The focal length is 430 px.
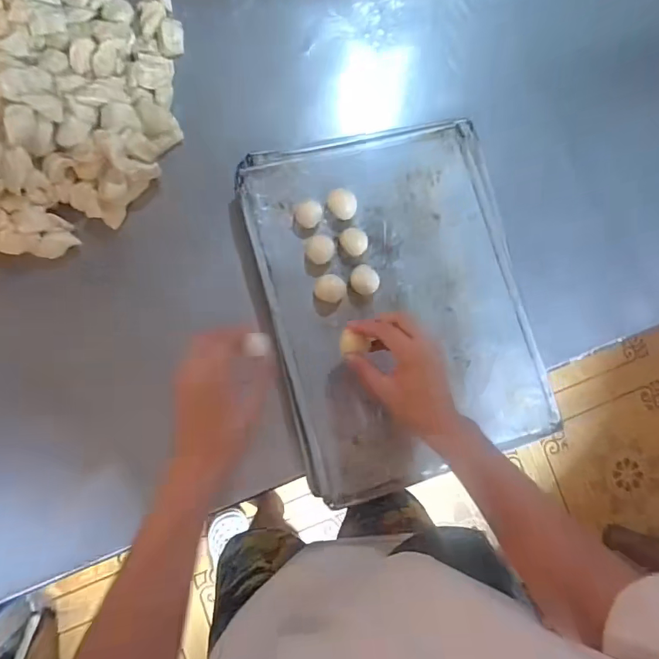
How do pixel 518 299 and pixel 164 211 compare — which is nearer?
pixel 518 299

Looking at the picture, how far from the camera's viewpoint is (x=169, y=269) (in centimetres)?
69.9

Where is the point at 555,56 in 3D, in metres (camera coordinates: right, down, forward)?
(0.335, -0.404, 0.638)

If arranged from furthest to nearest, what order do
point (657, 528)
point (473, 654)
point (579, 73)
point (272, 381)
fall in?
point (657, 528) → point (579, 73) → point (272, 381) → point (473, 654)

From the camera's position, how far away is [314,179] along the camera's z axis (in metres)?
0.587

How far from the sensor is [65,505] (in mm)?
712

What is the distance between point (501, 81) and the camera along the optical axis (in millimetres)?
671

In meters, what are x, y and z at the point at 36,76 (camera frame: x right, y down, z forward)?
(-0.355, -0.306, 0.521)

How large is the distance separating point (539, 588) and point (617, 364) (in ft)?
4.512

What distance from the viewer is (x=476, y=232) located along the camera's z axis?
601 millimetres

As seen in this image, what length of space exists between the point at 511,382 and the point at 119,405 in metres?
0.638

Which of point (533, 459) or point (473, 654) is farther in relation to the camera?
point (533, 459)

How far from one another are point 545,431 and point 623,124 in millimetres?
456

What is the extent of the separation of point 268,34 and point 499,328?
21.98 inches

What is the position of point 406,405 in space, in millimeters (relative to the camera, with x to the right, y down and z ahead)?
(80, 79, 450)

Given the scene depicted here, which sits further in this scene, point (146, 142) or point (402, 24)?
point (402, 24)

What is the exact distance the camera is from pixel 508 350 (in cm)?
58.9

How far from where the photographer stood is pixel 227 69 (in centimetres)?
64.7

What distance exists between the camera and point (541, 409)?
23.07 inches

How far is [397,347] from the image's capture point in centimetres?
45.4

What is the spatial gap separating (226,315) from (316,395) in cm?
28.7

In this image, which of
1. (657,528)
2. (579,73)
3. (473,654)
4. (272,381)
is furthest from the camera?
(657,528)

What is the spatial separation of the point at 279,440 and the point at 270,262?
0.758 feet
